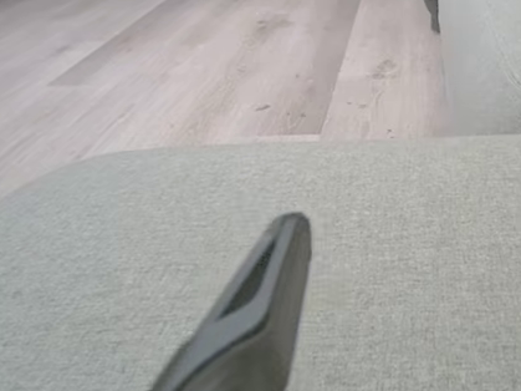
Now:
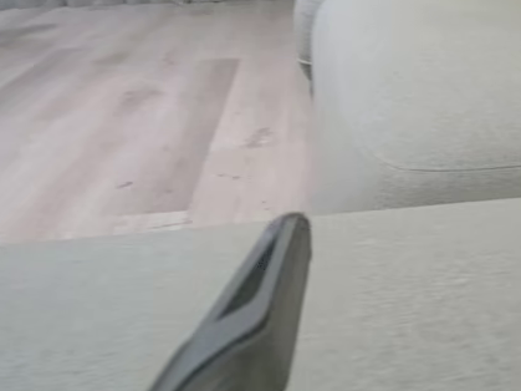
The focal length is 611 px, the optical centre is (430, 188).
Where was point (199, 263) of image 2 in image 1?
[390, 166]
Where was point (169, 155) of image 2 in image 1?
[301, 81]
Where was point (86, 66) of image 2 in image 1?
out of view
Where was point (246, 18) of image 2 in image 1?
out of view
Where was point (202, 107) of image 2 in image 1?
[328, 38]
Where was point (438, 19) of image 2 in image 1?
out of view
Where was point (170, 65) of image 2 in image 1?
out of view
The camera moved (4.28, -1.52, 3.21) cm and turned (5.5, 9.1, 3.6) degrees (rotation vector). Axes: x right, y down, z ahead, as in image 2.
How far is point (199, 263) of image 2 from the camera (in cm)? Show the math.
Same point in image 1: (390, 166)
Lens distortion: small
With the camera's turn undone = (390, 166) rotated by (-5.5, -9.1, -3.6) degrees = (291, 231)
Shift in x = 291 - 199 = 92 px
Pixels from centre = 291 - 430 = -139 px
Depth = (focal length * move right - pixels from centre * move ahead) / shift = (611 * 4.28 - (-139) * 3.21) / 92 = (2615.08 - (-446.19)) / 92 = 3061.27 / 92 = 33.3 cm
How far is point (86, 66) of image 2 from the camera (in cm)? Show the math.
Same point in image 1: out of view, so can't triangulate
Depth ~ 210.8 cm
